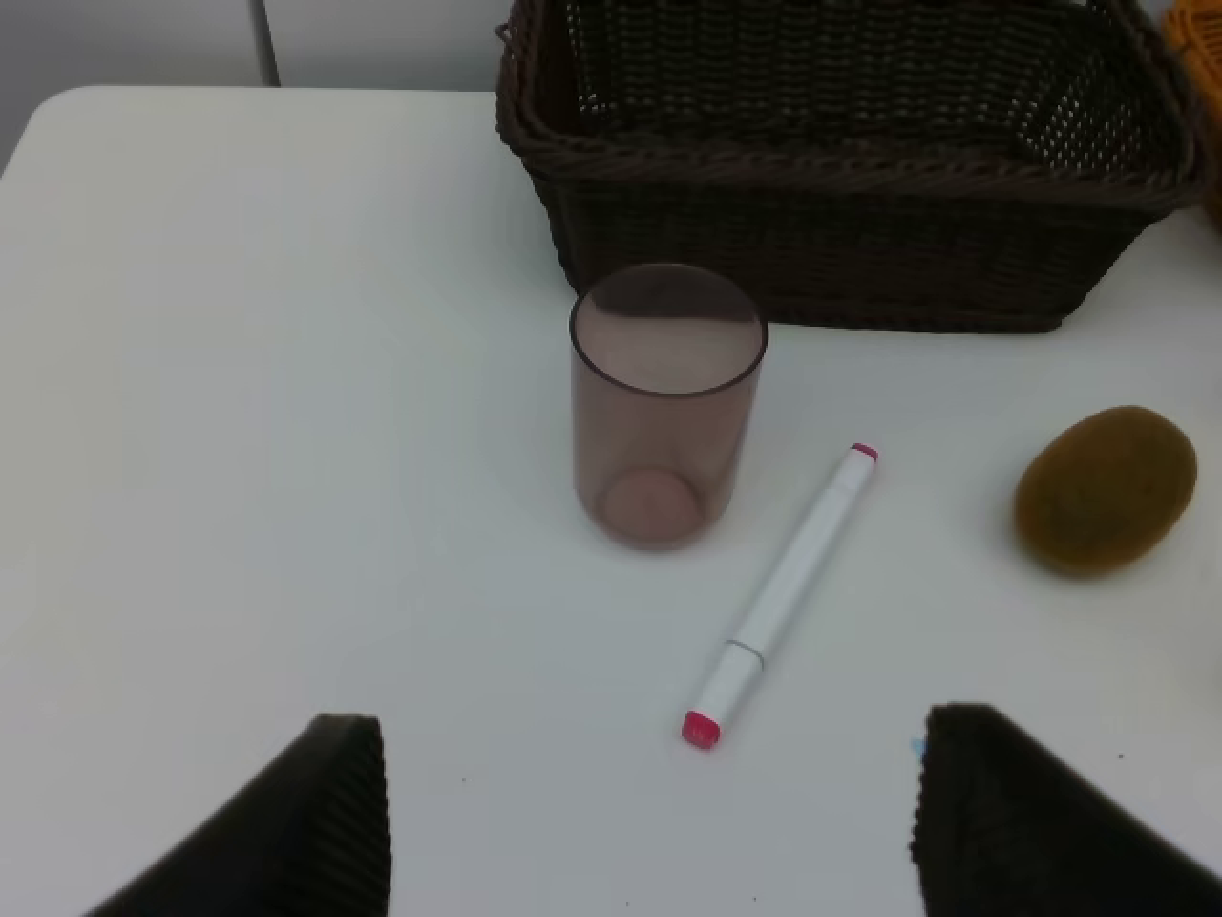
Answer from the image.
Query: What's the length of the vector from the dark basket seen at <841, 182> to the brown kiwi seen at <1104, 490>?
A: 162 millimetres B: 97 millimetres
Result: A
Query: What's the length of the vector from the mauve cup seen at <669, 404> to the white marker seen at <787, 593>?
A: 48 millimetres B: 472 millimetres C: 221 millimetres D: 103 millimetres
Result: D
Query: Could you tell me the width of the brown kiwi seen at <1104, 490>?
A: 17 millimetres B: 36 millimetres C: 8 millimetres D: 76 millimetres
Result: D
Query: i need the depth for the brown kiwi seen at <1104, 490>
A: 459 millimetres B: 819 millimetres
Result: A
